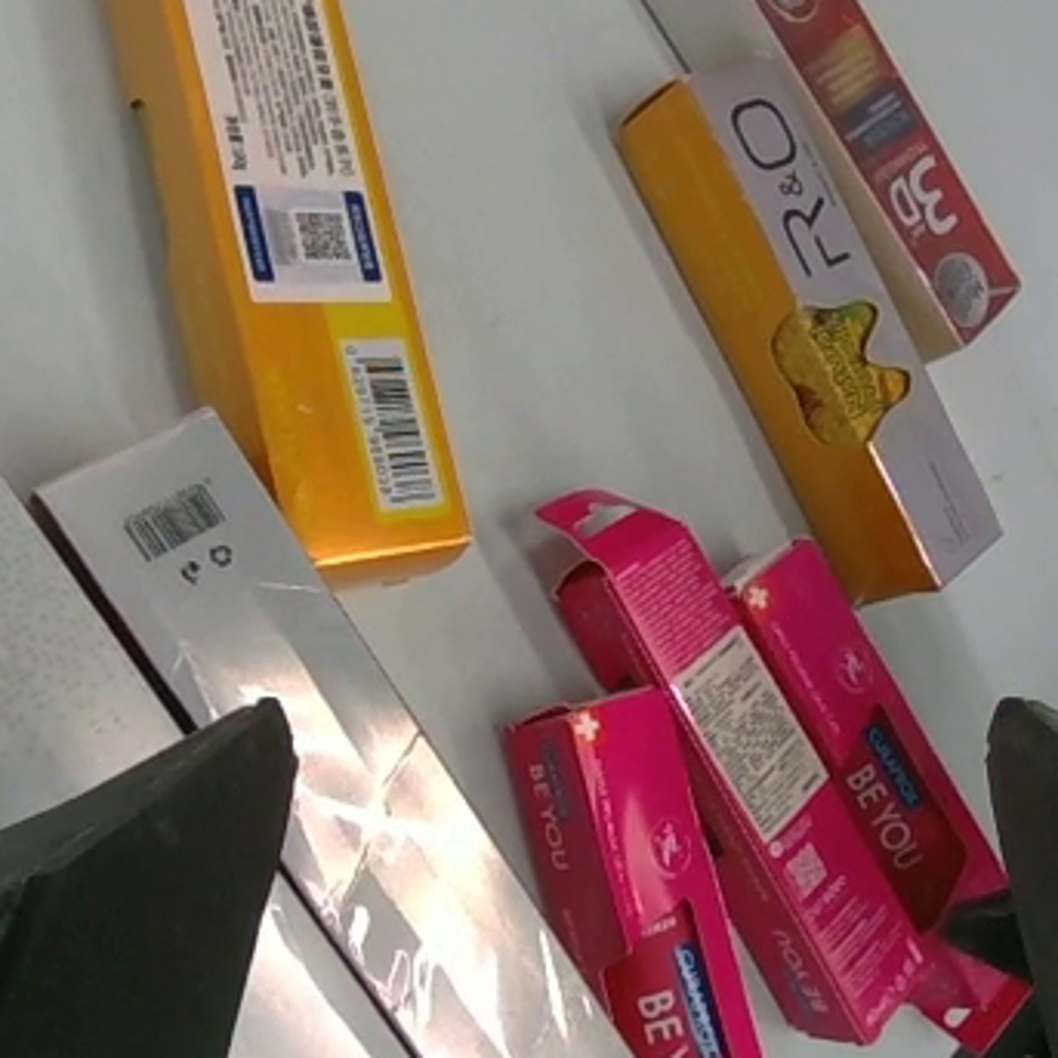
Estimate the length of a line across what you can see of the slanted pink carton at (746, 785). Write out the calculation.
Real size ~ 17.8 cm
Edge pixels: (583, 492), (881, 1026)
Size in the image = sqrt((881 - 583)**2 + (1026 - 492)**2) = 612 px
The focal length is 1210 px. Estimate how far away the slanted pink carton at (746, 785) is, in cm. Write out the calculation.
Depth = focal length * real size / size in the image = 1210 * 17.8 / 612 = 35.2 cm
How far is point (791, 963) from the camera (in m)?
0.36
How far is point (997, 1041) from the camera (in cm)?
44.0
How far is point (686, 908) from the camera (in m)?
0.32
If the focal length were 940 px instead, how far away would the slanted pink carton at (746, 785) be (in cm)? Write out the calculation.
Depth = focal length * real size / size in the image = 940 * 17.8 / 612 = 27.3 cm
